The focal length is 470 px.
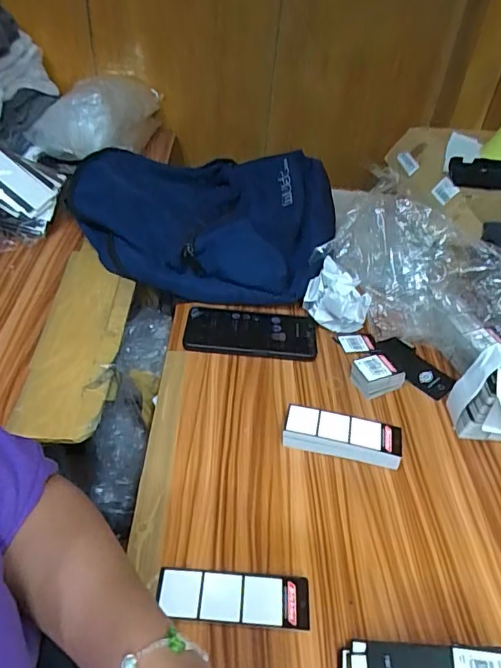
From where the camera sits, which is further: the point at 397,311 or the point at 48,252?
the point at 48,252

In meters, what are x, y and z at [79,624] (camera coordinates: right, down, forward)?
(-0.094, 0.161, 0.260)

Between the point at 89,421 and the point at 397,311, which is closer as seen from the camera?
the point at 89,421

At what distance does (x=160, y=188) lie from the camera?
79.2cm

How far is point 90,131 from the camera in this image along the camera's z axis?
0.924m

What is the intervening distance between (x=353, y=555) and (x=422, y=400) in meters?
0.215

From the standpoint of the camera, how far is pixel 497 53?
98.9cm

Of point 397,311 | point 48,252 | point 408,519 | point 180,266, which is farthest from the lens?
point 48,252

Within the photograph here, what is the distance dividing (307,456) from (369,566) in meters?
0.122

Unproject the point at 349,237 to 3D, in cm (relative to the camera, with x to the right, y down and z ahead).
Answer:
(13.6, -13.2, 64.2)

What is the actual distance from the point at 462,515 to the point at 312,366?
231 millimetres

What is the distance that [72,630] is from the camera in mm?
262

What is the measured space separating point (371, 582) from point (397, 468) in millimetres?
124

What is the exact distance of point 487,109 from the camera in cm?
105.6

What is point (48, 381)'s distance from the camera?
1.791 feet

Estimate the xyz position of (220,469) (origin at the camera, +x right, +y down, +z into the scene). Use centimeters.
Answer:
(-3.1, 13.8, 47.9)

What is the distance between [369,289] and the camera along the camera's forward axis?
598 millimetres

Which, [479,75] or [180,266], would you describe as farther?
[479,75]

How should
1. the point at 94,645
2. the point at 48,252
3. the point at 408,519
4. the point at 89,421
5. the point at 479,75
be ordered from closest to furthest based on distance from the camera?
the point at 94,645
the point at 408,519
the point at 89,421
the point at 48,252
the point at 479,75

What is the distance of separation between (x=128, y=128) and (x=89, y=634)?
2.973 ft

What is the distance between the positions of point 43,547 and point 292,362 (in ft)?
1.197

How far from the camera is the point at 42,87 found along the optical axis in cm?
102.5

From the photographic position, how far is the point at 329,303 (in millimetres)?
609
